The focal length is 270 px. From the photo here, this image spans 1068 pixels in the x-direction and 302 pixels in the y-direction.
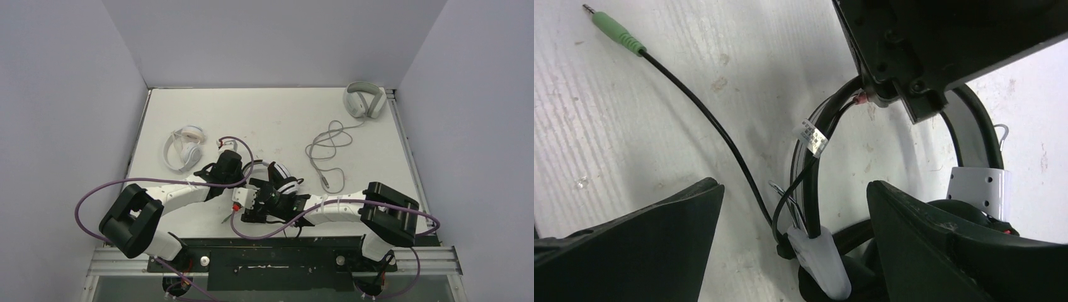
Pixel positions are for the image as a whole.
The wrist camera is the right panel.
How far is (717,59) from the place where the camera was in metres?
0.174

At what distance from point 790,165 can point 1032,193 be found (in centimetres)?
33.8

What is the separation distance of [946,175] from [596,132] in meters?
0.287

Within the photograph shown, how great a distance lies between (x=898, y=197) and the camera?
11.0cm

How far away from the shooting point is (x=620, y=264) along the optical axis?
0.066 m

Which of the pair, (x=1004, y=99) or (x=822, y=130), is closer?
(x=822, y=130)

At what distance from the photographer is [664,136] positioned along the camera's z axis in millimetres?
162

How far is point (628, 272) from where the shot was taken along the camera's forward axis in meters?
0.069

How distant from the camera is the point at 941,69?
0.090 meters

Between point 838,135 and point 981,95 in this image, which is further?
point 981,95

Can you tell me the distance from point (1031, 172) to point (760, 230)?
1.166 feet

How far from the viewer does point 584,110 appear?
14.5cm

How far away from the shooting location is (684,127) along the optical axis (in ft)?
0.546

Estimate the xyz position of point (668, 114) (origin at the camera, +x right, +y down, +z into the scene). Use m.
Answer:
(-0.078, -0.021, 0.163)

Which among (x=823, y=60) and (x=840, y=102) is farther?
(x=823, y=60)

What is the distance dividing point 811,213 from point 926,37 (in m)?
0.097

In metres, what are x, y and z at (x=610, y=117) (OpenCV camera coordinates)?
(-0.105, -0.018, 0.150)
